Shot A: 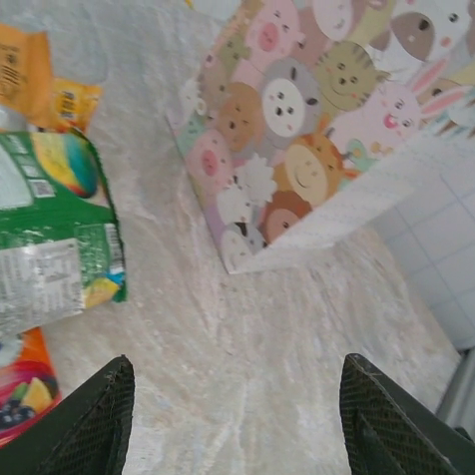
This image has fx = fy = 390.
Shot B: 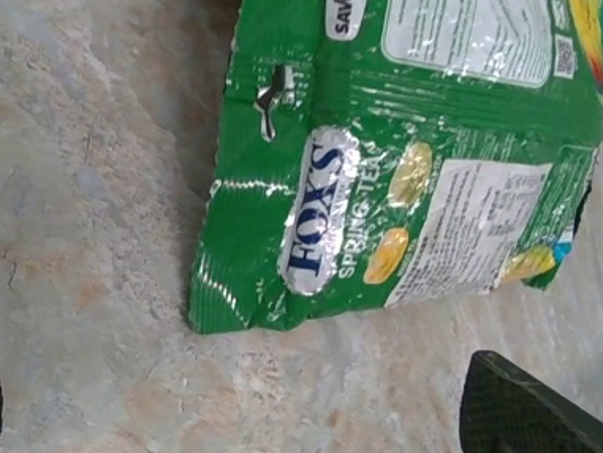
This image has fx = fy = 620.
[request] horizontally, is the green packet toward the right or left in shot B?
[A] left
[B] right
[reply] [B] right
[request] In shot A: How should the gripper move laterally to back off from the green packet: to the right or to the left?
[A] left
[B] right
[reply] [B] right
